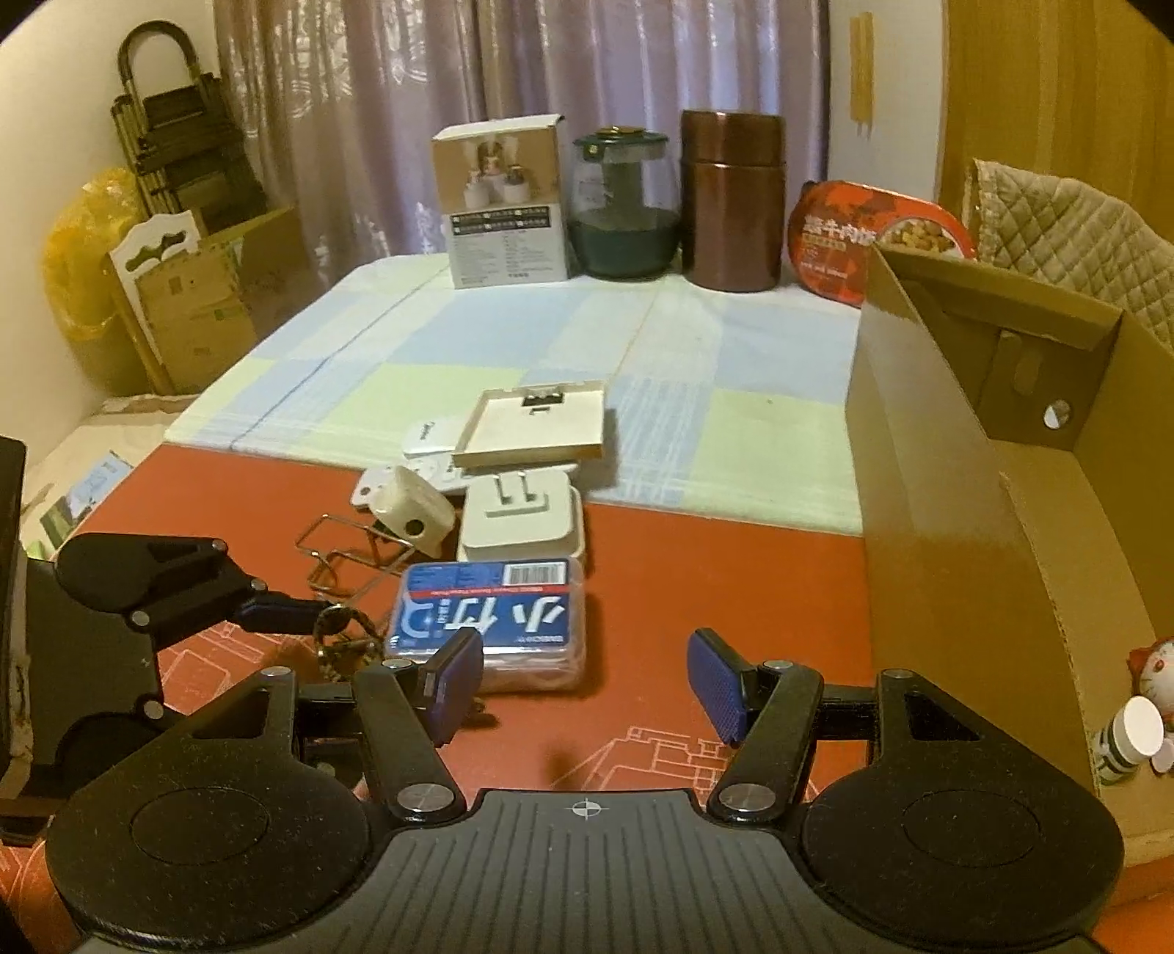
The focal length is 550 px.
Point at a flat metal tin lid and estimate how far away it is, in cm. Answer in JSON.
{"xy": [536, 430], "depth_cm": 33.1}
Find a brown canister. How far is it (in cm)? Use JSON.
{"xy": [734, 199], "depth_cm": 46.4}
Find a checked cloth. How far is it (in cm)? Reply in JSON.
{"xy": [514, 346], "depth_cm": 46.2}
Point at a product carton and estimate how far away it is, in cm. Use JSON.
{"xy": [507, 210], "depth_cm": 51.4}
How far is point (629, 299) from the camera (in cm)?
52.1
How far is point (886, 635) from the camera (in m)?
0.20
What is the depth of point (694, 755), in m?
0.20
